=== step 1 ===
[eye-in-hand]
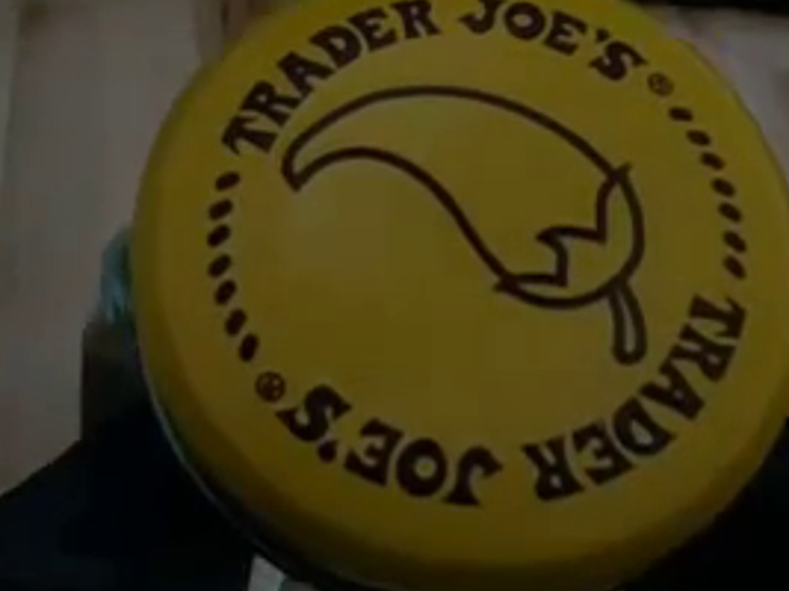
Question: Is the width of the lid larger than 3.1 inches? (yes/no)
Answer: no

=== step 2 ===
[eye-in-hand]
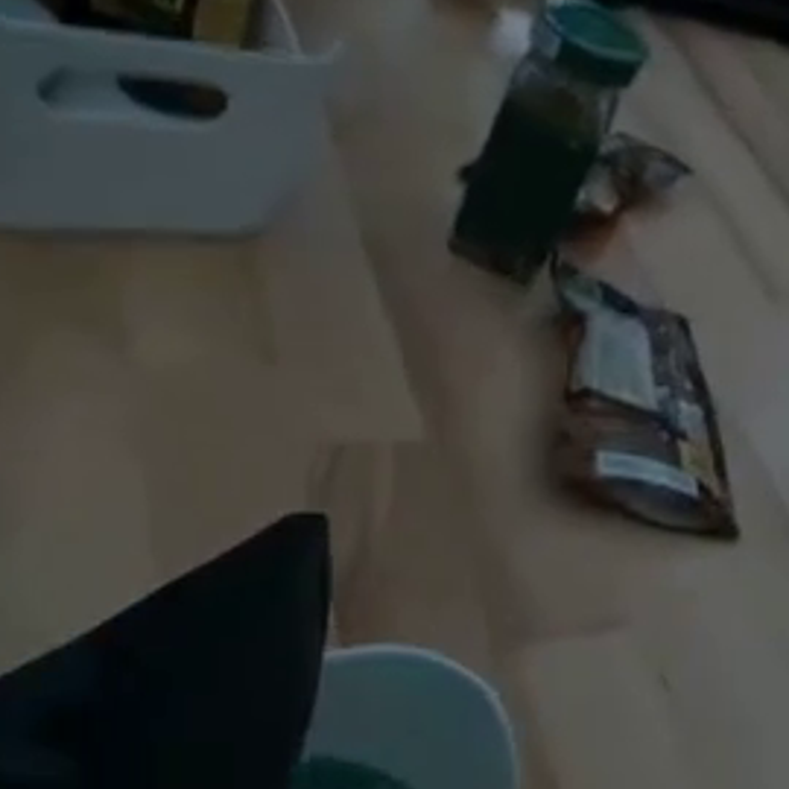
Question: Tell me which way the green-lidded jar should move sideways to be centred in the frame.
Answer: left

